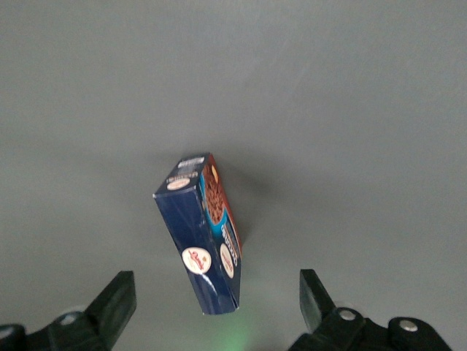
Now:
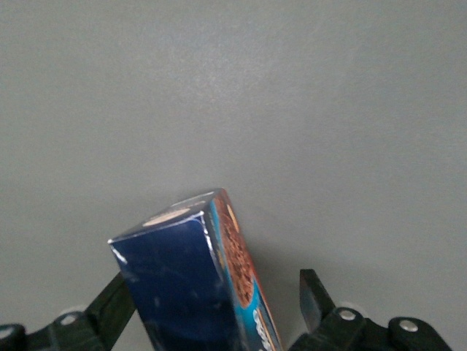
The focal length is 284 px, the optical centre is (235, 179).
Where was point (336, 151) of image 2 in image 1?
[271, 128]
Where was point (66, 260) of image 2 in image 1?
[105, 176]
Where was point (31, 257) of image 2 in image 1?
[83, 172]
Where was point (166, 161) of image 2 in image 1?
[168, 123]
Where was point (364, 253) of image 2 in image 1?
[280, 187]
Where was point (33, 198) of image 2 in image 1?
[83, 137]
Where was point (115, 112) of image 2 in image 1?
[137, 90]
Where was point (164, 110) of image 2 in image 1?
[168, 92]
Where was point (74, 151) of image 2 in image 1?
[110, 110]
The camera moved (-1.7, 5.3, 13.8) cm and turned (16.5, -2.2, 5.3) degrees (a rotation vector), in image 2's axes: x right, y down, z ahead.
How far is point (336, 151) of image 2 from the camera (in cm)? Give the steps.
In image 1: (271, 128)
Lens distortion: small
With the camera's turn undone = (271, 128) rotated by (-16.5, 2.2, -5.3) degrees = (281, 207)
Shift in y = 207 - 151 = 56 px
Pixels from centre = 207 - 179 = 28 px
Depth = (focal length * move down - pixels from centre * move ahead) / shift = (284 * 5.3 - 28 * 13.8) / 56 = (1505.2 - 386.4) / 56 = 1118.8 / 56 = 20.0 cm
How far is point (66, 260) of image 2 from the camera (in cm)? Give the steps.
In image 1: (105, 176)
Lens distortion: small
With the camera's turn undone = (105, 176) rotated by (-16.5, 2.2, -5.3) degrees = (117, 271)
Shift in x = 117 - 66 = 51 px
Pixels from centre = 117 - 235 = -118 px
Depth = (focal length * move right - pixels from centre * move ahead) / shift = (284 * (-1.7) - (-118) * 13.8) / 51 = (-482.8 - (-1628.4)) / 51 = 1145.6 / 51 = 22.5 cm
